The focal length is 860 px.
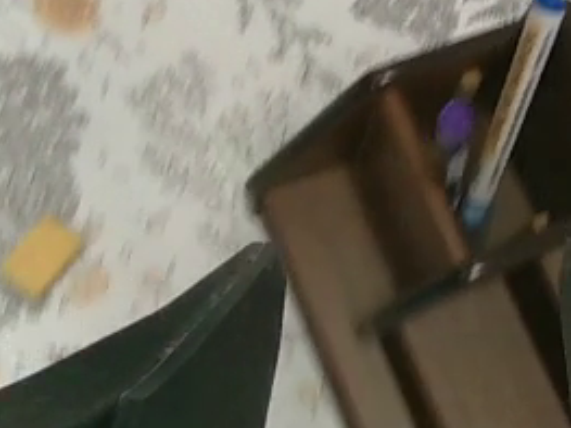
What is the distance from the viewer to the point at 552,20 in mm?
290

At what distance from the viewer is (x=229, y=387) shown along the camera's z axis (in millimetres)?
113

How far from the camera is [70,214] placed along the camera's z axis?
418 mm

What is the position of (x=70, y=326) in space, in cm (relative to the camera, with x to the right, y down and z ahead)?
(-9.4, 4.9, 40.6)

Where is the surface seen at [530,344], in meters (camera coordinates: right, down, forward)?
(0.095, 0.051, 0.325)

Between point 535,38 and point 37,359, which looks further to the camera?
point 37,359

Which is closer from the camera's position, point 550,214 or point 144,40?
point 550,214

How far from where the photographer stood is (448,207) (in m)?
0.297

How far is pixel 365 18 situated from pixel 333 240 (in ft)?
0.463

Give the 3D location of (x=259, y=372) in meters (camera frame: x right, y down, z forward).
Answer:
(-0.003, 0.023, 0.131)

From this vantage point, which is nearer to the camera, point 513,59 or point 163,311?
point 163,311

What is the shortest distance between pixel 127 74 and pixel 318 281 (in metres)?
0.149

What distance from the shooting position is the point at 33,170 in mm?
422

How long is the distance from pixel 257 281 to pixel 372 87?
18.7cm

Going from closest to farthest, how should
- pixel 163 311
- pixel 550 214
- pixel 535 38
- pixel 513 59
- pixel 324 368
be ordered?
pixel 163 311 < pixel 535 38 < pixel 513 59 < pixel 550 214 < pixel 324 368

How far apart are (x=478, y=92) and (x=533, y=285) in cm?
7.8

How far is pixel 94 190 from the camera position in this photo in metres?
0.422

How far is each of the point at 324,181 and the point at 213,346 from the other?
10.96 inches

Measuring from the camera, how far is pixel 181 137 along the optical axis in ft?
1.413

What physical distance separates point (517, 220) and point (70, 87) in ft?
0.737

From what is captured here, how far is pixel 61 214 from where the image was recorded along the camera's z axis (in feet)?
1.371

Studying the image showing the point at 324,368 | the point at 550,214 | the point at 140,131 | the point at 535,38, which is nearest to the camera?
the point at 535,38

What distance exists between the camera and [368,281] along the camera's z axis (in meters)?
0.372
